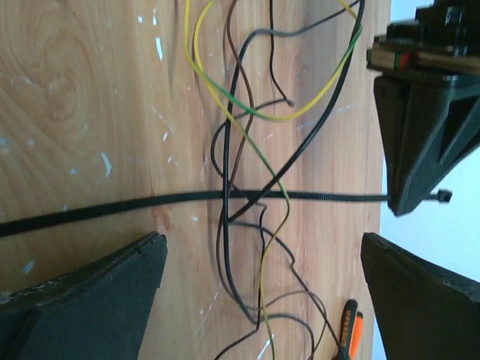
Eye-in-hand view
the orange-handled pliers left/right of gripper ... Right
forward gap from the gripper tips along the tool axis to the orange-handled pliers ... 5.8 centimetres
